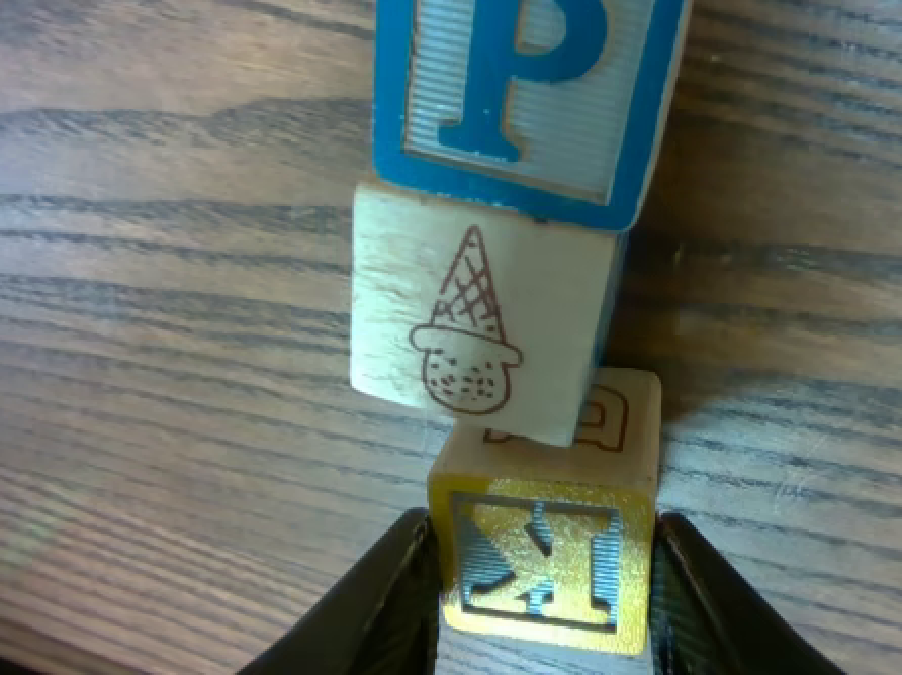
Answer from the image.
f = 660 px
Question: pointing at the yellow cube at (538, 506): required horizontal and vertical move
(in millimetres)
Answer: 0mm to the left, then 11mm up

